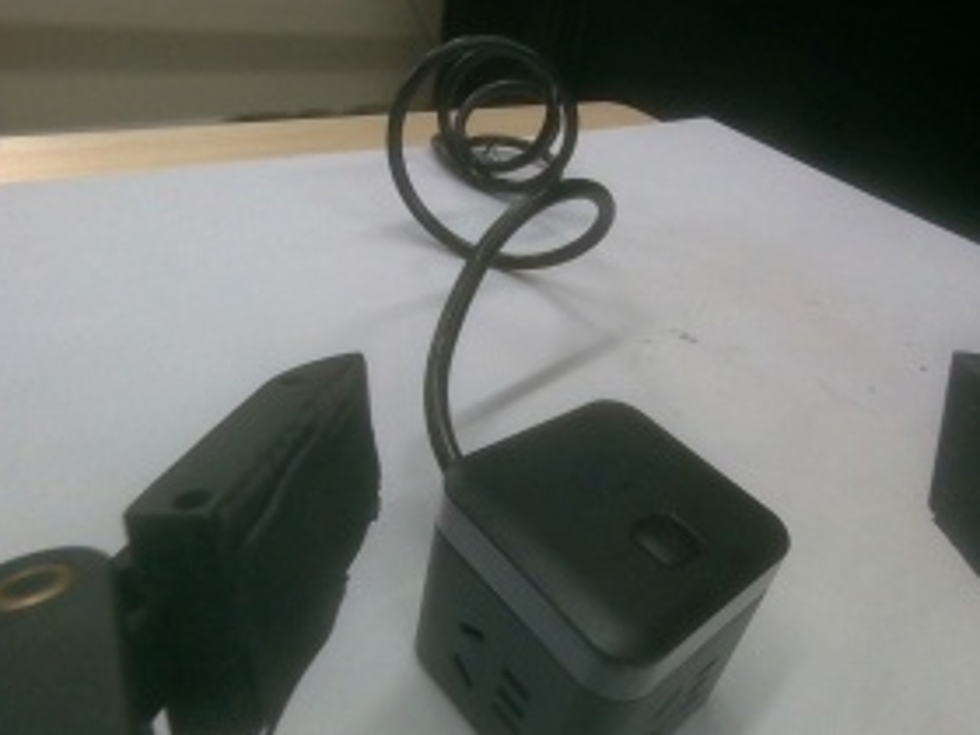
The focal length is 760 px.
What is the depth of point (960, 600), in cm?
24.7
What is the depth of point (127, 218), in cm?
31.5
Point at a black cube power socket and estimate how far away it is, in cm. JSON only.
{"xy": [610, 551], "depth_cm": 14.9}
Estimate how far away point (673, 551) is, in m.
0.153
